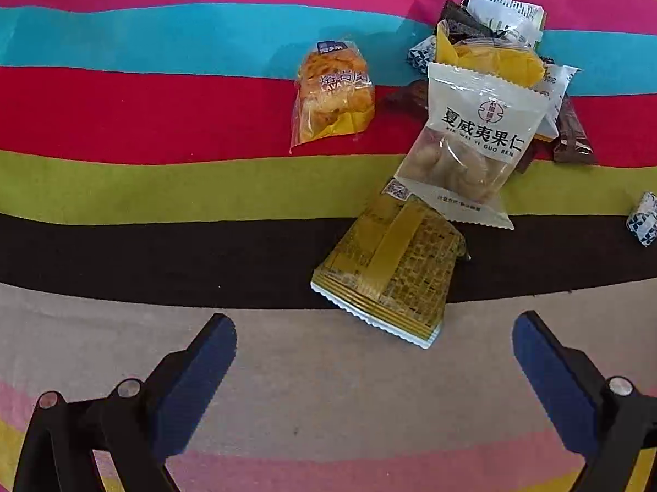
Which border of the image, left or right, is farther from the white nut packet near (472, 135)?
Left.
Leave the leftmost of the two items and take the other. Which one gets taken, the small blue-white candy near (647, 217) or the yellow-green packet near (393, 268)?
The small blue-white candy.
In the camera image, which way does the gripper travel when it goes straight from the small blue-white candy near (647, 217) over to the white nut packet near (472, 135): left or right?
Left.
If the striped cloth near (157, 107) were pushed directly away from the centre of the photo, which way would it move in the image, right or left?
Left.
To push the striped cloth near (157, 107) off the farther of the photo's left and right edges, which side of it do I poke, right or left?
Left.
